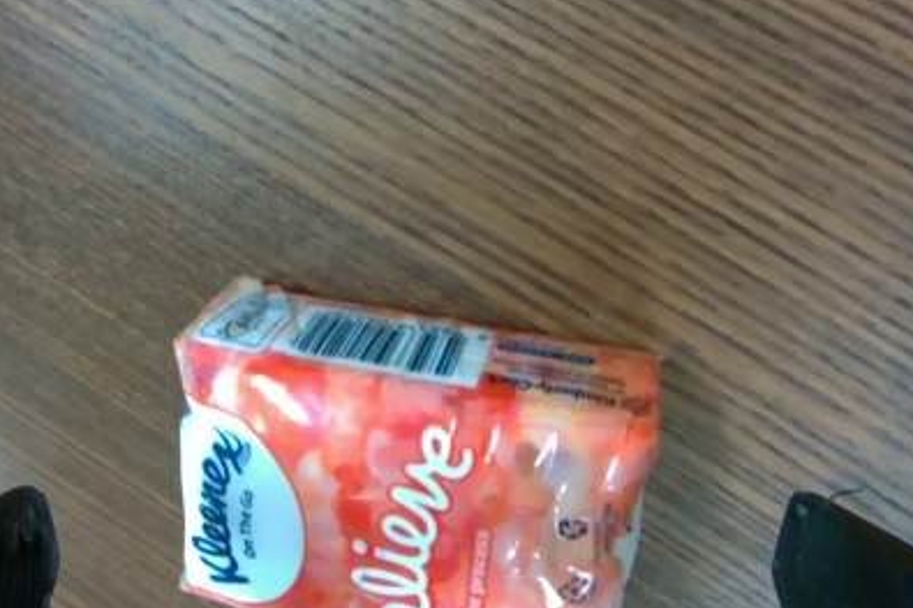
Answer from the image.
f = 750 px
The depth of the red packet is 4 inches.
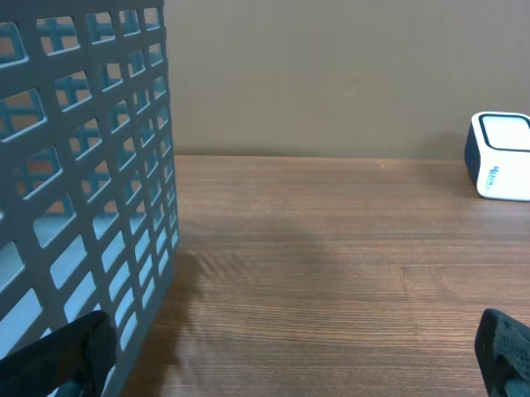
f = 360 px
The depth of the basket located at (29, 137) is 5 inches.
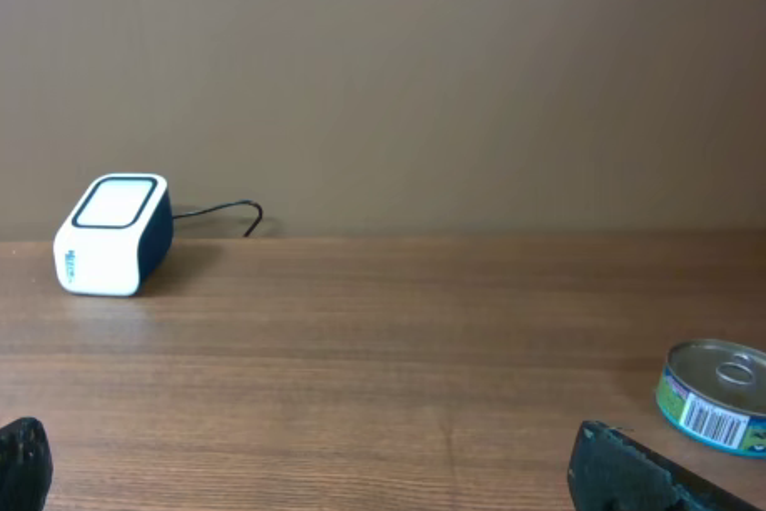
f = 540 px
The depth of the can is 13 inches.
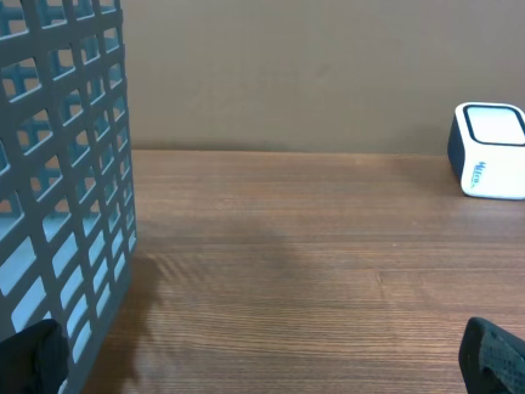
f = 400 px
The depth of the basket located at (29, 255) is 7 inches.
